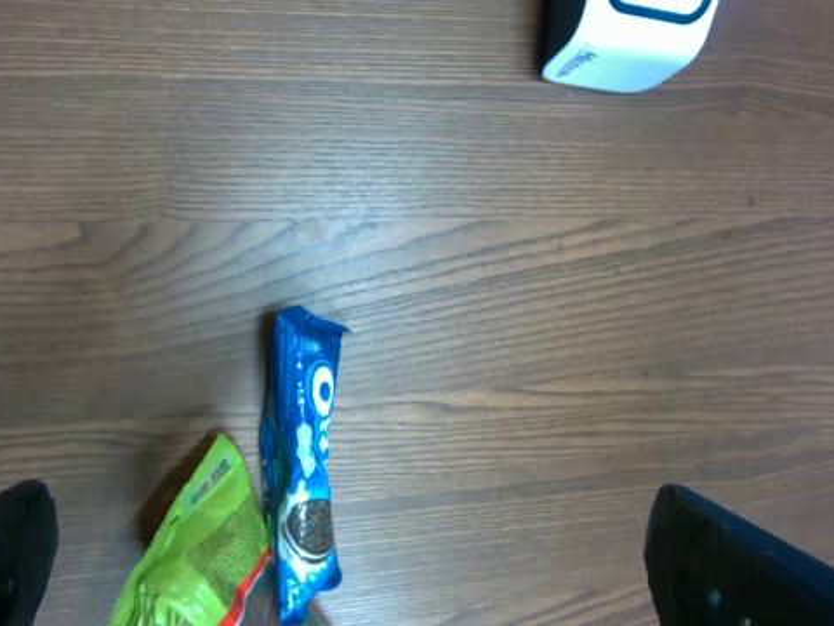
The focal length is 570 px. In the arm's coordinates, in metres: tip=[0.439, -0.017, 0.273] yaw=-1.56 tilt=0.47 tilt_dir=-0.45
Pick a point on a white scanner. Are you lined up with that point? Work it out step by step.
White scanner: at (622, 44)
Where the gripper would land: (250, 349)
Error right in the picture ≈ 0.224 m
Error up in the picture ≈ 0.192 m
Picture right, in the arm's axes = (cos(yaw), sin(yaw)) = (cos(-1.56), sin(-1.56)) = (0.011, -1.000)
Picture up, in the arm's axes = (-sin(yaw), cos(yaw)) = (1.000, 0.011)
Move = error right · picture right + error up · picture up = 0.224 · (0.011, -1.000) + 0.192 · (1.000, 0.011) = (0.194, -0.222) m
New position = tip + move = (0.439, -0.017) + (0.194, -0.222) = (0.633, -0.239) m
Length of the move = √(0.194² + (-0.222)²) = 0.295 m
Lined up (within 0.02 m)? 0.295 ≥ 0.02, so no
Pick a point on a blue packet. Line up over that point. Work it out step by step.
Blue packet: at (304, 336)
Where the gripper would land: (250, 349)
Error right in the picture ≈ 0.029 m
Error up in the picture ≈ 0.011 m
Picture right, in the arm's axes = (cos(yaw), sin(yaw)) = (cos(-1.56), sin(-1.56)) = (0.011, -1.000)
Picture up, in the arm's axes = (-sin(yaw), cos(yaw)) = (1.000, 0.011)
Move = error right · picture right + error up · picture up = 0.029 · (0.011, -1.000) + 0.011 · (1.000, 0.011) = (0.011, -0.029) m
New position = tip + move = (0.439, -0.017) + (0.011, -0.029) = (0.450, -0.046) m
Length of the move = √(0.011² + (-0.029)²) = 0.031 m
Lined up before moving (within 0.02 m)? 0.031 ≥ 0.02, so no
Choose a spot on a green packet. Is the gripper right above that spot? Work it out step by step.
Green packet: at (197, 585)
Where the gripper would land: (250, 349)
Error right in the picture ≈ -0.032 m
Error up in the picture ≈ -0.120 m
Picture right, in the arm's axes = (cos(yaw), sin(yaw)) = (cos(-1.56), sin(-1.56)) = (0.011, -1.000)
Picture up, in the arm's axes = (-sin(yaw), cos(yaw)) = (1.000, 0.011)
Move = error right · picture right + error up · picture up = -0.032 · (0.011, -1.000) + (-0.120) · (1.000, 0.011) = (-0.120, 0.031) m
New position = tip + move = (0.439, -0.017) + (-0.120, 0.031) = (0.319, 0.014) m
Length of the move = √((-0.120)² + 0.031²) = 0.124 m
Lined up (within 0.02 m)? 0.124 ≥ 0.02, so no
